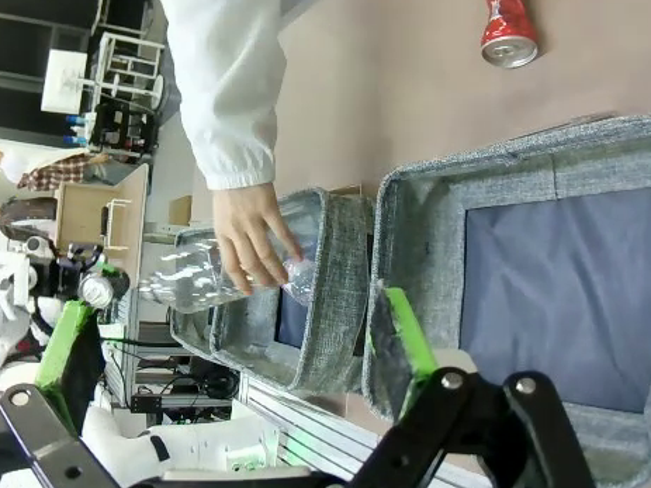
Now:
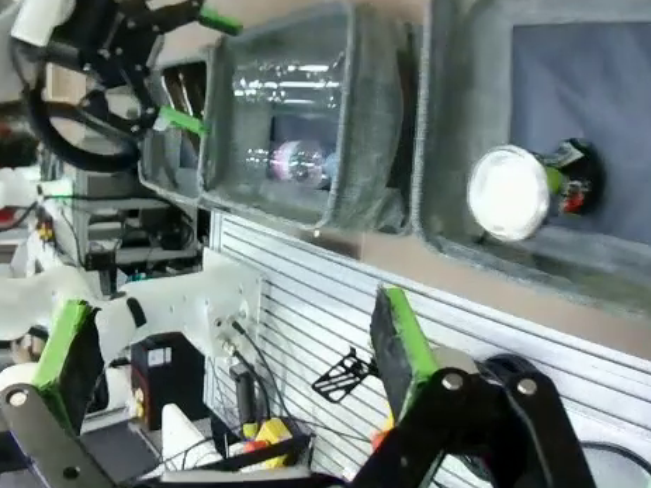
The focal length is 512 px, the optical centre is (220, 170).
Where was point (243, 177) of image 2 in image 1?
[254, 339]
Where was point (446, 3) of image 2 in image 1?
[399, 195]
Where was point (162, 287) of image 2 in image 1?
[185, 430]
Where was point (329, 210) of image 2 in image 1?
[298, 375]
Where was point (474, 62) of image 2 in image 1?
[432, 244]
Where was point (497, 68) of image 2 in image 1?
[452, 248]
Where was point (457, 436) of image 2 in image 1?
on the gripper
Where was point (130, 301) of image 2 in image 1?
[153, 438]
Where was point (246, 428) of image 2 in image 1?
out of view
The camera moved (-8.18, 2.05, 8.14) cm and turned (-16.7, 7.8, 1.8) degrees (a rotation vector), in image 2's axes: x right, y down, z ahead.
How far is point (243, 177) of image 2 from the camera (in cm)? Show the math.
Same point in image 1: (254, 339)
Lens distortion: too large to triangulate
Estimated depth: about 69.8 cm
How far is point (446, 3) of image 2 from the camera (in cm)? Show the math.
Same point in image 1: (399, 195)
Lens distortion: too large to triangulate
Estimated depth: about 36.9 cm
